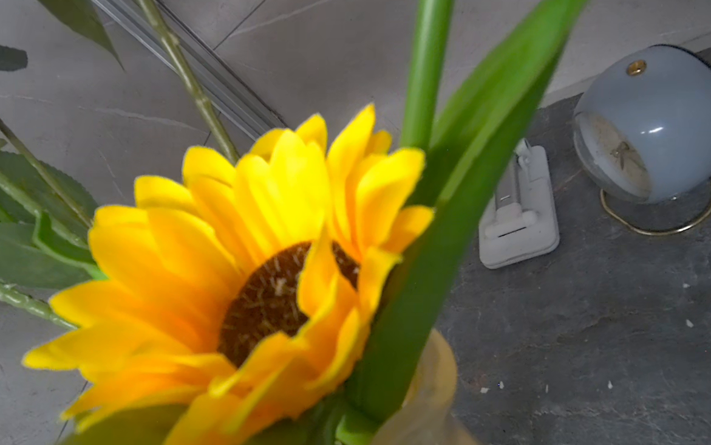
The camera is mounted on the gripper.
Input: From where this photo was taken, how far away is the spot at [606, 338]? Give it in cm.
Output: 26.7
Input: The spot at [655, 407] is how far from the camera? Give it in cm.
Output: 23.1
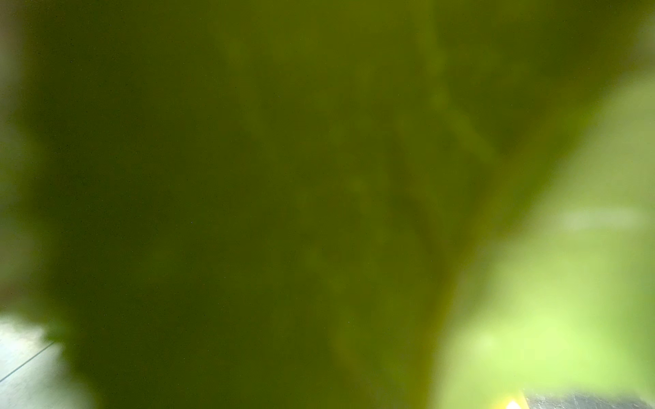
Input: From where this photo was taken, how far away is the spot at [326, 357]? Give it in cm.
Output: 6.3
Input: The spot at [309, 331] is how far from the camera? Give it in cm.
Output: 5.6
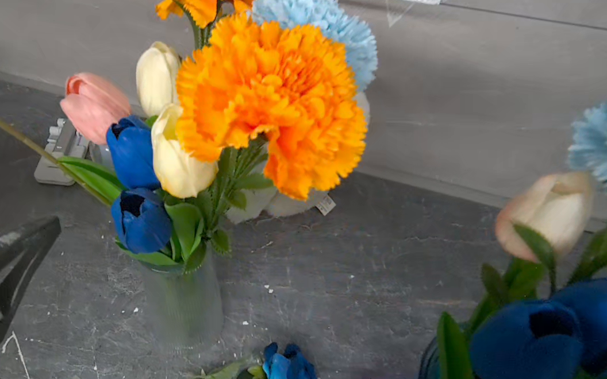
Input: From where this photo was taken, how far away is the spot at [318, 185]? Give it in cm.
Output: 15.7
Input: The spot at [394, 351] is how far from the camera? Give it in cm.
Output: 48.4
